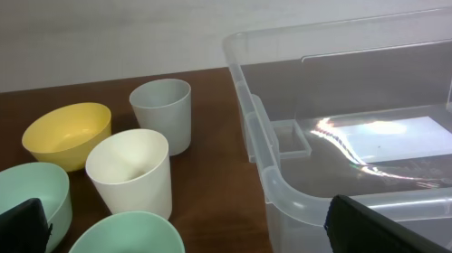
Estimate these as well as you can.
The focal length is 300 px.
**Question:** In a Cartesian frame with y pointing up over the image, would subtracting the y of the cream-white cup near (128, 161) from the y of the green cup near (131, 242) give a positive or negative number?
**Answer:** negative

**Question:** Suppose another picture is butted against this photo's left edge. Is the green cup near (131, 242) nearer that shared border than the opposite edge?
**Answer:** yes

